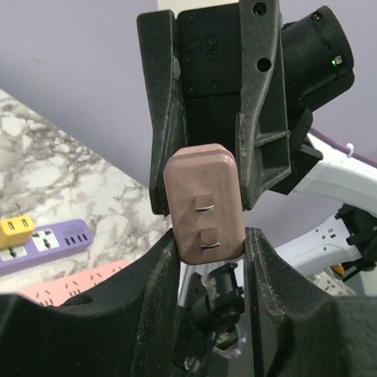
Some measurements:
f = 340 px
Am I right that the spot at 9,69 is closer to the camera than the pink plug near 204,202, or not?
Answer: no
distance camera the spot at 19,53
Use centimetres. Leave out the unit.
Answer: 74.0
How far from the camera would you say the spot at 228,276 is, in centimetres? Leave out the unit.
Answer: 56.5
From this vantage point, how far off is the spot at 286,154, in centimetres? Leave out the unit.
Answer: 20.1
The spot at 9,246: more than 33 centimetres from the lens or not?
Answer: yes
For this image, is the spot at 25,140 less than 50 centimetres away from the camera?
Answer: no
